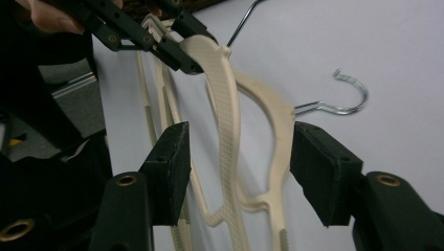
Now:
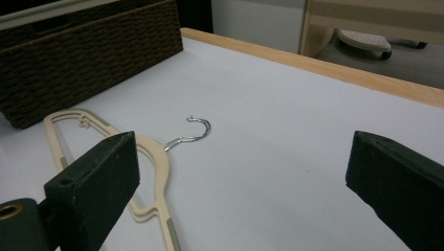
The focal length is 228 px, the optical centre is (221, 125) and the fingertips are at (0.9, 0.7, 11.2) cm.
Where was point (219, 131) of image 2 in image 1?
[380, 102]
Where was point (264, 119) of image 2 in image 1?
out of view
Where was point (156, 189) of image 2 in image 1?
[271, 176]
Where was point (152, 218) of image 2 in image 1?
[260, 211]
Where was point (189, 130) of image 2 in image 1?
[333, 94]
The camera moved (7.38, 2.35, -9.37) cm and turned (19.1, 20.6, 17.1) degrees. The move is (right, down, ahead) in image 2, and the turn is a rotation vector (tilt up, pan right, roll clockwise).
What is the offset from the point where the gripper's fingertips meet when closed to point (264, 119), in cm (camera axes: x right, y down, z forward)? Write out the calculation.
Match in image 1: out of view, so can't triangulate
Depth ≈ 35.4 cm
Right of the camera = (x − centre x) × depth / focal length = (264 − 221) × 35.4 / 228 = 6.7 cm
Down from the camera = (y − centre y) × depth / focal length = (119 − 125) × 35.4 / 228 = -0.9 cm
From the fingertips = (right, down, depth) − fingertips = (6.7, -0.9, 35.4) − (0.9, 0.7, 11.2) = (5.8, -1.6, 24.2) cm
Between the fingers? no
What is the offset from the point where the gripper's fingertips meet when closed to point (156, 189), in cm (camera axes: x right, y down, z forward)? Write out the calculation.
Match in image 1: (271, 176)
Lens distortion: small
Corrected for the turn = (271, 176) rotated by (-19.1, -20.6, -17.1) degrees = (216, 255)
Disparity in y = 255 − 189 = 66 px
Pixels from centre = 255 − 125 = 130 px
Depth = (focal length × move down − pixels from centre × move ahead) / disparity = (228 × 2.35 − 130 × (-9.37)) / 66 = (535.8 − (-1218.1)) / 66 = 1753.9 / 66 = 26.6 cm
Right of the camera = (x − centre x) × depth / focal length = (156 − 221) × 26.6 / 228 = -7.6 cm
Down from the camera = (y − centre y) × depth / focal length = (189 − 125) × 26.6 / 228 = 7.5 cm
From the fingertips = (right, down, depth) − fingertips = (-7.6, 7.5, 26.6) − (0.9, 0.7, 11.2) = (-8.5, 6.8, 15.4) cm
Between the fingers? no
